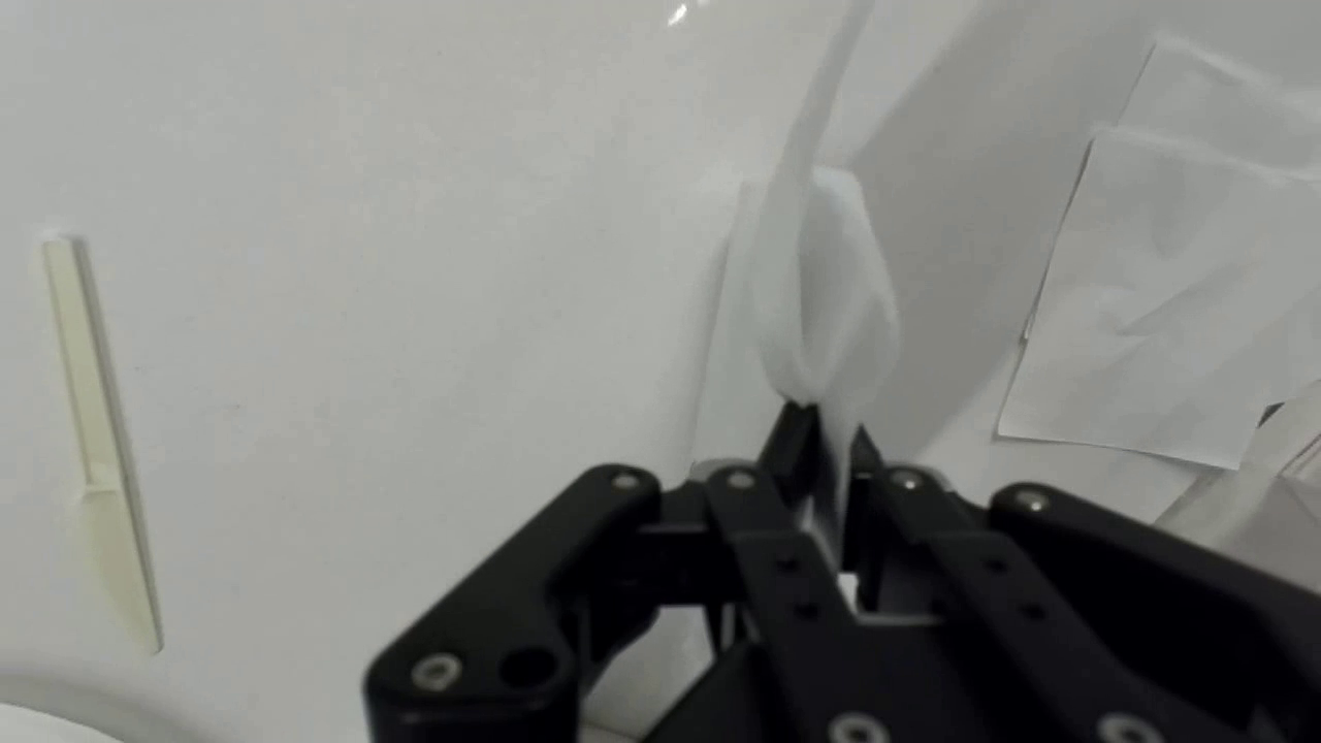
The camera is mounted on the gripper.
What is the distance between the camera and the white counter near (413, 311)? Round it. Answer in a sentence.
From the look of it, the white counter is 10 inches from the camera.
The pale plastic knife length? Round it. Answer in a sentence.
The longest visible dimension of the pale plastic knife is 6 inches.
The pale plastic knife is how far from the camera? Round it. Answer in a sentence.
In camera coordinates, the pale plastic knife has a depth of 10 inches.
